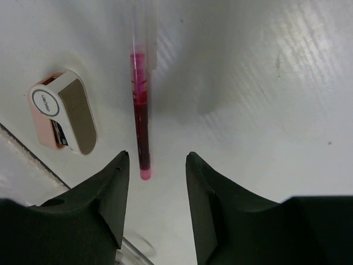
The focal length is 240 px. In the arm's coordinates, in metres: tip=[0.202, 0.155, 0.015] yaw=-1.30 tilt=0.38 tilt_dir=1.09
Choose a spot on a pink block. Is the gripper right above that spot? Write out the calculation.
Pink block: pixel (63, 121)
Going straight down, the gripper lands at: (170, 126)
Error right in the image ≈ -0.069 m
Error up in the image ≈ 0.009 m
Image right, in the arm's axes = (cos(yaw), sin(yaw)) = (cos(-1.30), sin(-1.30)) = (0.267, -0.964)
Image up, in the arm's axes = (-sin(yaw), cos(yaw)) = (0.964, 0.267)
Move = error right × image right + error up × image up = -0.069 × (0.267, -0.964) + 0.009 × (0.964, 0.267) = (-0.010, 0.069) m
Goal = tip + move = (0.202, 0.155) + (-0.010, 0.069) = (0.192, 0.224) m
Length of the move = √((-0.010)² + 0.069²) = 0.070 m
Lined up (within 0.02 m)? 0.070 ≥ 0.02, so no
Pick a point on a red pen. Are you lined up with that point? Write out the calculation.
Red pen: pixel (139, 124)
Going straight down, the gripper lands at: (170, 126)
Error right in the image ≈ -0.021 m
Error up in the image ≈ 0.002 m
Image right, in the arm's axes = (cos(yaw), sin(yaw)) = (cos(-1.30), sin(-1.30)) = (0.267, -0.964)
Image up, in the arm's axes = (-sin(yaw), cos(yaw)) = (0.964, 0.267)
Move = error right × image right + error up × image up = -0.021 × (0.267, -0.964) + 0.002 × (0.964, 0.267) = (-0.004, 0.021) m
Goal = tip + move = (0.202, 0.155) + (-0.004, 0.021) = (0.198, 0.176) m
Length of the move = √((-0.004)² + 0.021²) = 0.021 m
Lined up (within 0.02 m)? 0.021 ≥ 0.02, so no
